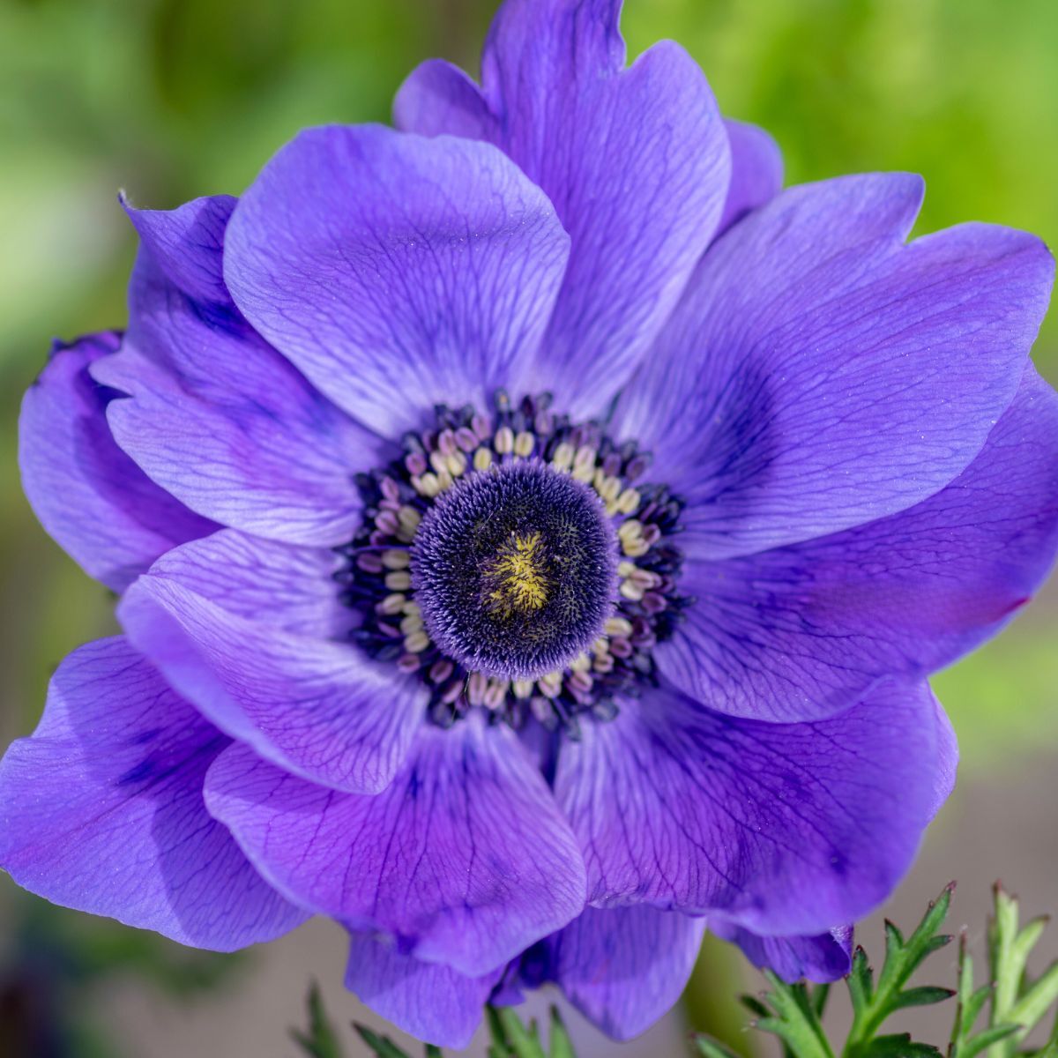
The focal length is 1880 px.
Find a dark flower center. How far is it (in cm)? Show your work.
Position in the image: (514, 566)
Edges: (365, 512), (679, 617)
Span in the image = √((679 − 365)² + (617 − 512)²) = 331 px
Actual span ≈ 2.4 cm
Depth = focal length × actual span ÷ span in the image = 1880 × 2.4 ÷ 331 = 13.6 cm
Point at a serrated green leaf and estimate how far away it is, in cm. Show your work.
Position in the image: (892, 974)
Edges: (843, 1053), (953, 883)
Span in the image = √((953 − 843)² + (1053 − 883)²) = 202 px
Actual span ≈ 1.4 cm
Depth = focal length × actual span ÷ span in the image = 1880 × 1.4 ÷ 202 = 13.0 cm
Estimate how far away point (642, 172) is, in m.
0.13
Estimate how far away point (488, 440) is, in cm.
13.9
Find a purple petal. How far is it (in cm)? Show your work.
Position in the image: (752, 808)
Edges: (568, 816), (933, 800)
Span in the image = √((933 − 568)² + (816 − 800)²) = 365 px
Actual span ≈ 2.4 cm
Depth = focal length × actual span ÷ span in the image = 1880 × 2.4 ÷ 365 = 12.4 cm
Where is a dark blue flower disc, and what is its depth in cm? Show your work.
Position in the image: (515, 569)
Edges: (488, 675), (545, 464)
Span in the image = √((545 − 488)² + (675 − 464)²) = 219 px
Actual span ≈ 1.5 cm
Depth = focal length × actual span ÷ span in the image = 1880 × 1.5 ÷ 219 = 12.9 cm
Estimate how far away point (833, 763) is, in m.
0.12
